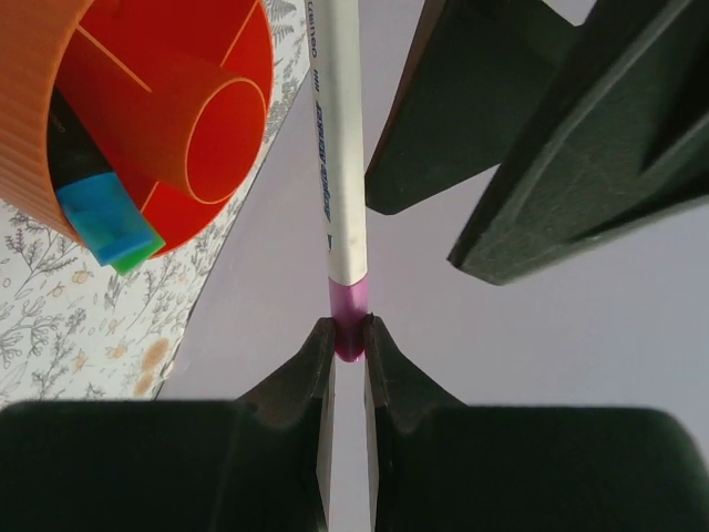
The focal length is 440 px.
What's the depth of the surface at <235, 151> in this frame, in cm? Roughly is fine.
23
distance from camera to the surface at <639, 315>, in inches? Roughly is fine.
18
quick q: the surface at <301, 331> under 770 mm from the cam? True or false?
true
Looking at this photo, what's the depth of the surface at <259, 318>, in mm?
544
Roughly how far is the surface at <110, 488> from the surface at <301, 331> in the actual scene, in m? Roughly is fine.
0.51
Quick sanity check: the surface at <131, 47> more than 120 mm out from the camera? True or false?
true
